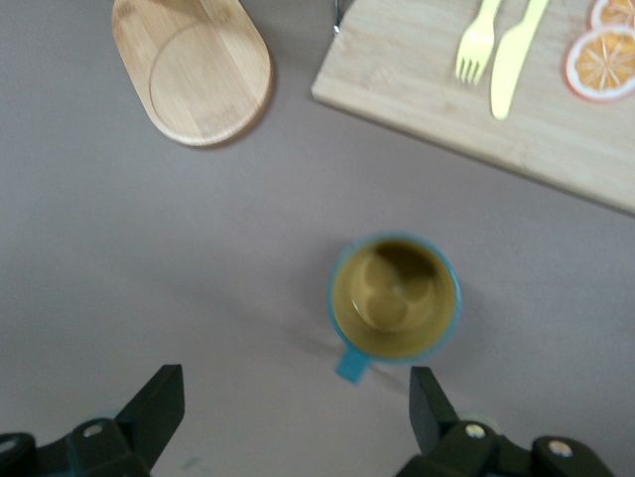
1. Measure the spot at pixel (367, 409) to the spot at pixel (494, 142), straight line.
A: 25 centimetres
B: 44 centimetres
A
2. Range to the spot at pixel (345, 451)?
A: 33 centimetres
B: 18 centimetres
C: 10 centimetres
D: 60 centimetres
A
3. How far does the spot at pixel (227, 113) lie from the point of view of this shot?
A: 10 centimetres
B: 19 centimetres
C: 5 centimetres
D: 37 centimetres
D
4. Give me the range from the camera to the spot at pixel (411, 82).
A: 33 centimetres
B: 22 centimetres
A
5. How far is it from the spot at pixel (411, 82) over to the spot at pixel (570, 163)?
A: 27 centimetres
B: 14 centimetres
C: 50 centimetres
B
